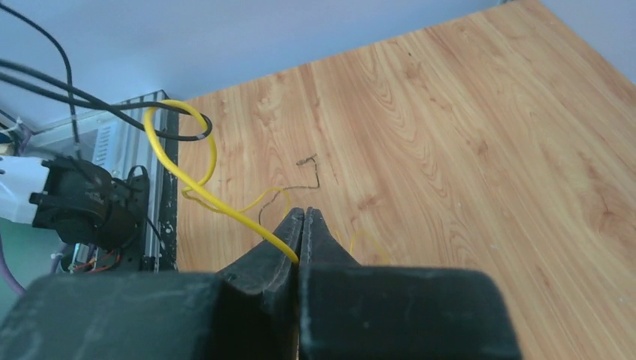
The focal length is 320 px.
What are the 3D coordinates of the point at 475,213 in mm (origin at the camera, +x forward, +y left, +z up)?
(411, -206, -45)

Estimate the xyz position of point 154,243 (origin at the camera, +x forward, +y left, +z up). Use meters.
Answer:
(0.482, 0.242, -0.098)

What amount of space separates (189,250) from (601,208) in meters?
0.54

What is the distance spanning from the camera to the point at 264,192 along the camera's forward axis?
1.595 ft

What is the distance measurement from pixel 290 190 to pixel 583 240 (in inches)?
14.51

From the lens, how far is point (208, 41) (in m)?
0.59

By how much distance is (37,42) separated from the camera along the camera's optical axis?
527 mm

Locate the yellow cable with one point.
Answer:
(218, 207)

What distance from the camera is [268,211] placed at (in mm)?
468

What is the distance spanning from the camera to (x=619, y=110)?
445 mm

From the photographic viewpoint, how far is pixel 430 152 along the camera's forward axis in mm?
469

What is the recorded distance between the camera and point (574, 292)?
13.60 inches

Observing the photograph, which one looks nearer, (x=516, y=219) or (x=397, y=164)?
(x=516, y=219)

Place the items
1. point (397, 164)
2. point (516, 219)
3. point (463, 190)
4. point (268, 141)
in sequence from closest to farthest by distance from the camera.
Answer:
point (516, 219), point (463, 190), point (397, 164), point (268, 141)

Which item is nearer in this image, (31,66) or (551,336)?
(551,336)

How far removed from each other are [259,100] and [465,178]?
372 mm

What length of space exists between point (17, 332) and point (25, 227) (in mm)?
684

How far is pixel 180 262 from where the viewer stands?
453 mm
